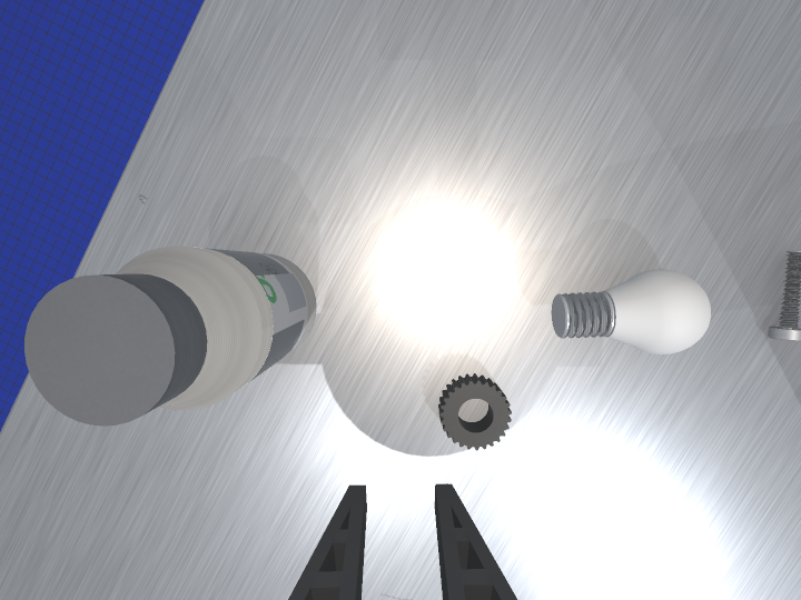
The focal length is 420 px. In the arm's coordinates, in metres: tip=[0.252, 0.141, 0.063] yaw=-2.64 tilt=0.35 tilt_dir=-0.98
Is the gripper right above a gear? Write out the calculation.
Gear: pixel (482, 427)
Going straight down, the gripper lands at: (404, 416)
Gap right in the picture: about 0.031 m
Gap up in the picture: about -0.001 m
Picture right, in the arm's axes = (cos(yaw), sin(yaw)) = (cos(-2.64), sin(-2.64)) = (-0.877, -0.481)
Picture up, in the arm's axes = (-sin(yaw), cos(yaw)) = (0.481, -0.877)
Move = gap right * picture right + gap up * picture up = 0.031 * (-0.877, -0.481) + (-0.001) * (0.481, -0.877) = (-0.028, -0.014) m
Target = tip + move = (0.252, 0.141) + (-0.028, -0.014) = (0.224, 0.127) m
Length of the move = sqrt((-0.028)^2 + (-0.014)^2) = 0.031 m
Lined up (within 0.02 m)? 0.031 >= 0.02, so no
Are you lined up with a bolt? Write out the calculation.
Bolt: pixel (790, 301)
Going straight down, the gripper lands at: (404, 416)
Gap right in the picture: about 0.148 m
Gap up in the picture: about 0.048 m
Picture right, in the arm's axes = (cos(yaw), sin(yaw)) = (cos(-2.64), sin(-2.64)) = (-0.877, -0.481)
Picture up, in the arm's axes = (-sin(yaw), cos(yaw)) = (0.481, -0.877)
Move = gap right * picture right + gap up * picture up = 0.148 * (-0.877, -0.481) + 0.048 * (0.481, -0.877) = (-0.107, -0.113) m
Target = tip + move = (0.252, 0.141) + (-0.107, -0.113) = (0.145, 0.028) m
Length of the move = sqrt((-0.107)^2 + (-0.113)^2) = 0.156 m
Lined up (within 0.02 m)? 0.156 >= 0.02, so no
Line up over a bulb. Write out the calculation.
Bulb: pixel (639, 312)
Going straight down, the gripper lands at: (404, 416)
Gap right in the picture: about 0.081 m
Gap up in the picture: about 0.047 m
Picture right, in the arm's axes = (cos(yaw), sin(yaw)) = (cos(-2.64), sin(-2.64)) = (-0.877, -0.481)
Picture up, in the arm's axes = (-sin(yaw), cos(yaw)) = (0.481, -0.877)
Move = gap right * picture right + gap up * picture up = 0.081 * (-0.877, -0.481) + 0.047 * (0.481, -0.877) = (-0.048, -0.080) m
Target = tip + move = (0.252, 0.141) + (-0.048, -0.080) = (0.204, 0.061) m
Length of the move = sqrt((-0.048)^2 + (-0.080)^2) = 0.093 m
Lined up before the move (within 0.02 m)? 0.093 >= 0.02, so no
